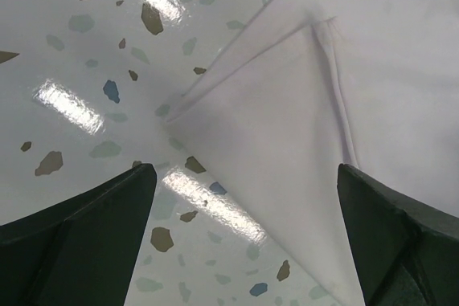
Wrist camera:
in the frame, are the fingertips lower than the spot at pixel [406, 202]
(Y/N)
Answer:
N.
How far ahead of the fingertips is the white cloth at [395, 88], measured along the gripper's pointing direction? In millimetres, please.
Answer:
121
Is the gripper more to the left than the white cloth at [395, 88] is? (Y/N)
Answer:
Y.
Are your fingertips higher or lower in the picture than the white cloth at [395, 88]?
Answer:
Lower.
